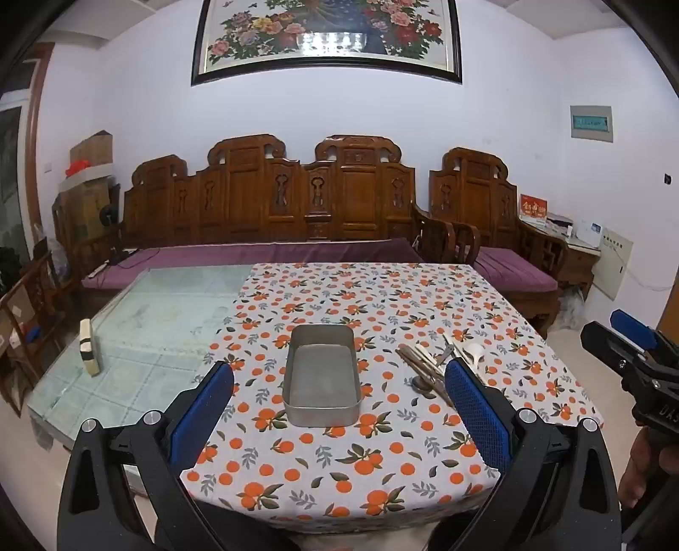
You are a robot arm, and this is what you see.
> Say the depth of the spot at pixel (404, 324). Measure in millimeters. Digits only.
620
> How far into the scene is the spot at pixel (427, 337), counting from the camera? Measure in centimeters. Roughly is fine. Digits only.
57
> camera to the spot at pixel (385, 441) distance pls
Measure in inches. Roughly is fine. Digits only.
14
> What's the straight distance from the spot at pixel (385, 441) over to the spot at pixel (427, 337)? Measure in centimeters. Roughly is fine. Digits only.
29
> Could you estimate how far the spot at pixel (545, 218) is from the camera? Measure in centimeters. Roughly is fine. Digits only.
146
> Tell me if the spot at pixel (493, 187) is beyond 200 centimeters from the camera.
no
